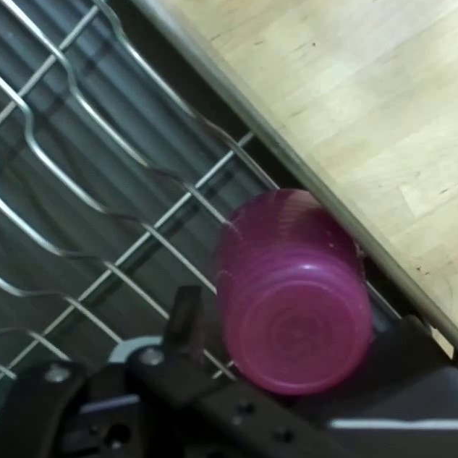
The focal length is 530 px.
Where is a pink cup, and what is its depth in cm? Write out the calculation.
Pixel: (292, 297)
Opposite edges: (218, 306), (363, 279)
Size in pixels = √((363 - 218)² + (306 - 279)²) = 147 px
True size ≈ 5.7 cm
Depth = focal length · true size / size in pixels = 530 · 5.7 / 147 = 20.6 cm
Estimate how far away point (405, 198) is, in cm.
32.1
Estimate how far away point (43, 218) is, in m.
0.284
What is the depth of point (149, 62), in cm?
25.6
